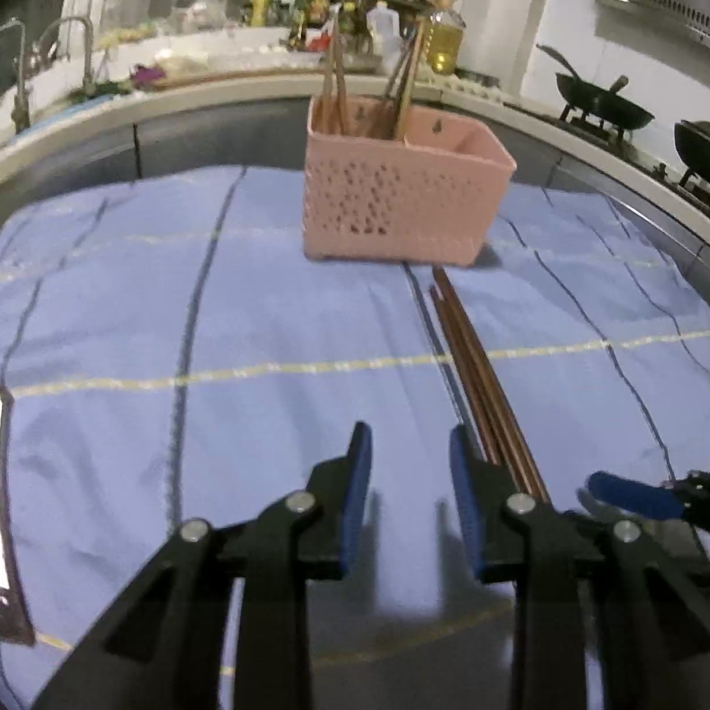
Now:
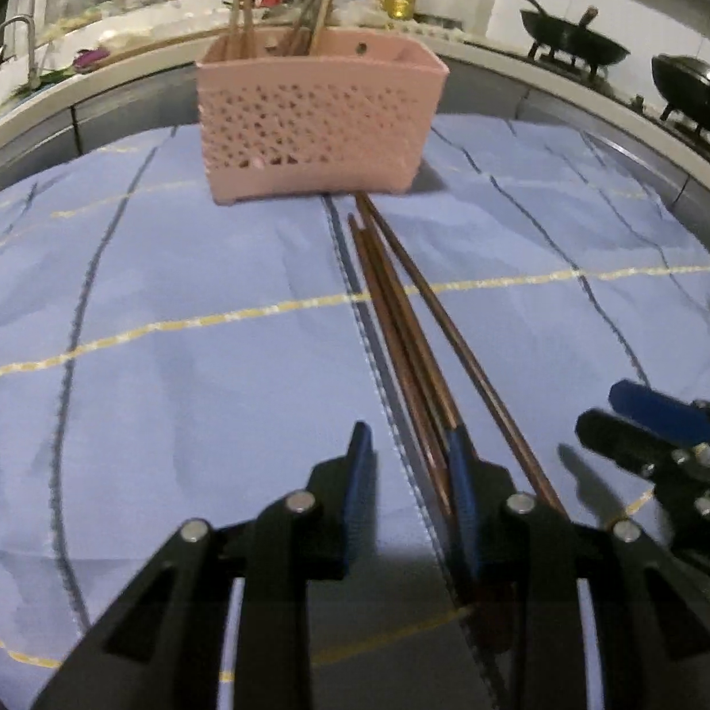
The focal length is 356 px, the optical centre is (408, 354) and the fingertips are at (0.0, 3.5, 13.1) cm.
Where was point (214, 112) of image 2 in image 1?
[321, 180]
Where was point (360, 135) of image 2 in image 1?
[441, 216]
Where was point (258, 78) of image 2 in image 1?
[363, 156]
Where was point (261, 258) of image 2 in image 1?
[360, 317]
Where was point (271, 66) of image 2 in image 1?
[374, 148]
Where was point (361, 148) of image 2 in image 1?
[440, 227]
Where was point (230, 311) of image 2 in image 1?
[339, 360]
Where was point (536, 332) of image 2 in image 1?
[572, 394]
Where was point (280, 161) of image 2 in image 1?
[372, 231]
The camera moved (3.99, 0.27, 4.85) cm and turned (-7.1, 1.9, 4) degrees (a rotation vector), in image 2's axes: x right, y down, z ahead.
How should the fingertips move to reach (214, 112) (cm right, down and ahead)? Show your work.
Match in image 1: (321, 180)
Lens distortion: too large to triangulate
Depth ≈ 15.2 cm
Right of the camera ≈ -11.6 cm
Down from the camera ≈ -14.4 cm
Offset = (right, down, depth) − fingertips = (-11.6, -14.4, 15.2) − (0.0, 3.5, 13.1) = (-11.6, -17.9, 2.1) cm
Between the fingers? no
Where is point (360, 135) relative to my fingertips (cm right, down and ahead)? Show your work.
Match in image 1: (441, 216)
Lens distortion: too large to triangulate
Depth ≈ 20.1 cm
Right of the camera ≈ -3.2 cm
Down from the camera ≈ -14.4 cm
Offset = (right, down, depth) − fingertips = (-3.2, -14.4, 20.1) − (0.0, 3.5, 13.1) = (-3.2, -17.9, 7.0) cm
Between the fingers? no
